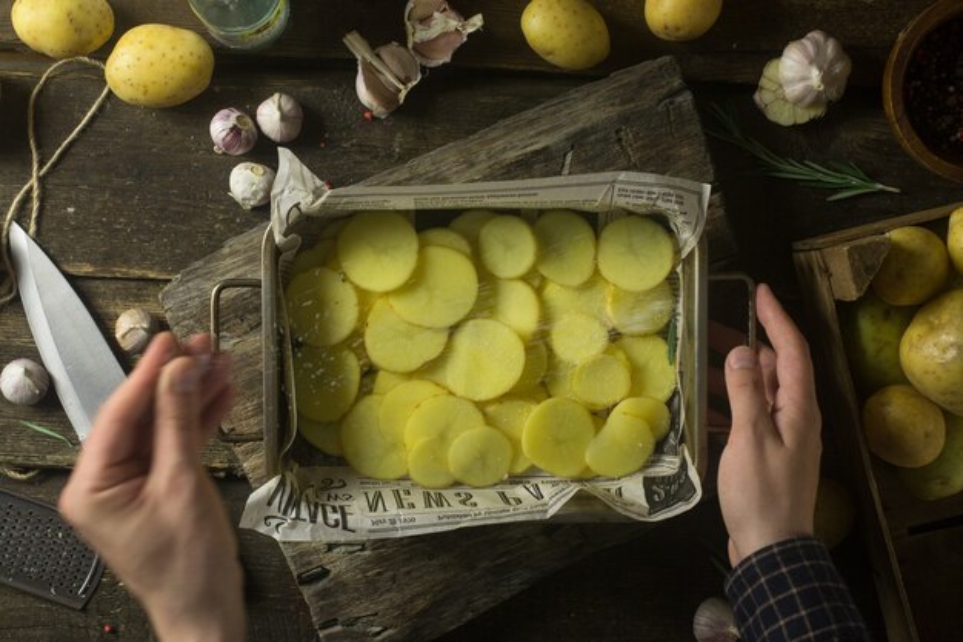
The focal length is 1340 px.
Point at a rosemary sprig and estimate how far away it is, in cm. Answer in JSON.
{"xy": [796, 168], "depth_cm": 101.8}
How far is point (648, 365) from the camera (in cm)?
95.5
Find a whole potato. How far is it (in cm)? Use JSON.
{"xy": [159, 66], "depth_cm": 97.1}
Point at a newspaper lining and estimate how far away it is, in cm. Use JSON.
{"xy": [522, 494], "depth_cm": 93.2}
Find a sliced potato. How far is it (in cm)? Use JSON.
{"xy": [482, 361], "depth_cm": 94.4}
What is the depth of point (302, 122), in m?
1.02
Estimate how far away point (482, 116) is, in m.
1.03
